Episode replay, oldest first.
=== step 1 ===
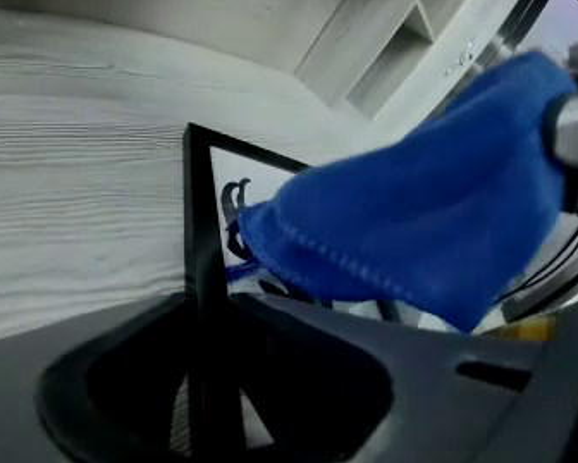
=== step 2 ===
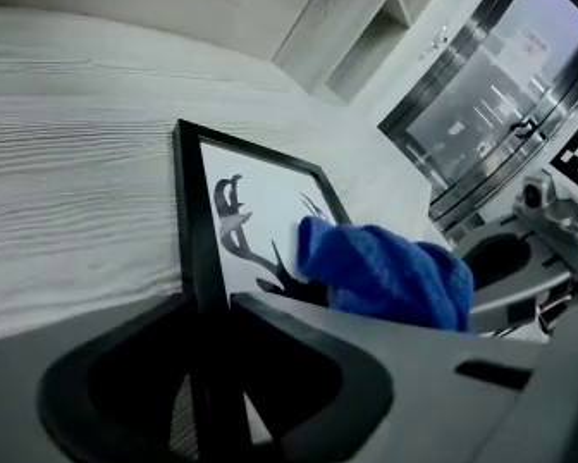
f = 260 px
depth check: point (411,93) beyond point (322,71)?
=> Yes
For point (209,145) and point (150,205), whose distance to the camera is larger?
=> Point (209,145)
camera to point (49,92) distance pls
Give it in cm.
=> 10.7 centimetres
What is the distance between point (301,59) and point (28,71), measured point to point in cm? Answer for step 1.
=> 53.5 centimetres
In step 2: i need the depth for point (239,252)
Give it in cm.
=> 13.8 centimetres
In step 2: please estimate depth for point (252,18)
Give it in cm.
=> 37.2 centimetres
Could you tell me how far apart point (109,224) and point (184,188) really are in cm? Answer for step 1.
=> 5.3 centimetres
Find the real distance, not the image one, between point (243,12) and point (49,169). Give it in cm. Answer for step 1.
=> 40.7 centimetres
